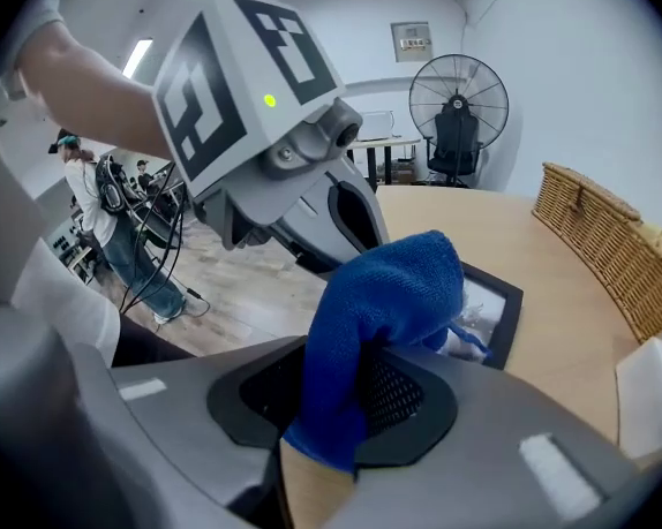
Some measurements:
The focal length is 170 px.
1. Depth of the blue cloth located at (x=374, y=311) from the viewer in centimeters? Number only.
8.4
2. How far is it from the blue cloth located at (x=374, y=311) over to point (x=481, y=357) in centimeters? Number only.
11.3
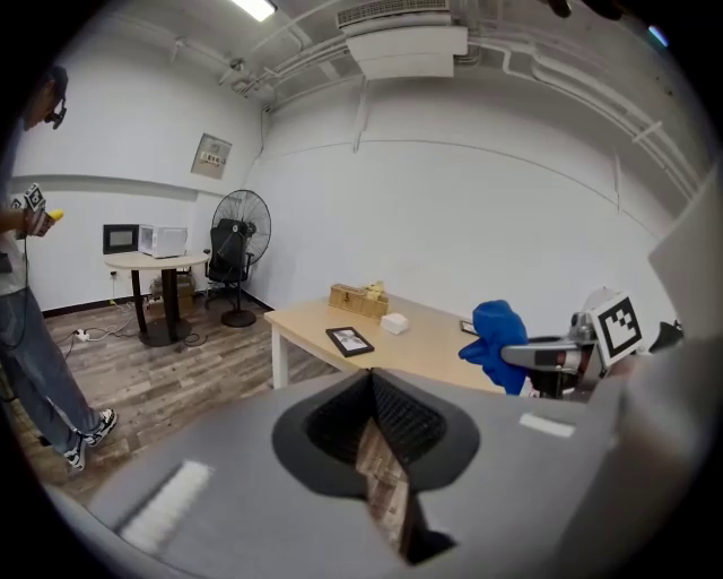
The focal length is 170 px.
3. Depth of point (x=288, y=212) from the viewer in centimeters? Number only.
185.4
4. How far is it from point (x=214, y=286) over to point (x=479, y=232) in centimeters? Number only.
324.2
